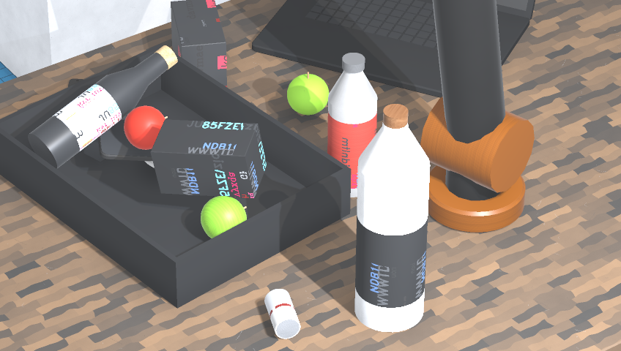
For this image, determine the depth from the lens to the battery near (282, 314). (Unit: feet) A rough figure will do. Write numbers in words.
ten feet
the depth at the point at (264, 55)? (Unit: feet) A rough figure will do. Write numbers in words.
twelve feet
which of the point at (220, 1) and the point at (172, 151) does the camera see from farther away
the point at (220, 1)
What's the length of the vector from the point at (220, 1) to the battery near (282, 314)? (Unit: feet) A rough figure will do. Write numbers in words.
six feet
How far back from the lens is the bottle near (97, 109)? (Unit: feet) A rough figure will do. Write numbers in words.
eleven feet
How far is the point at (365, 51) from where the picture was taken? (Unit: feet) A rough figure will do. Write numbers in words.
twelve feet
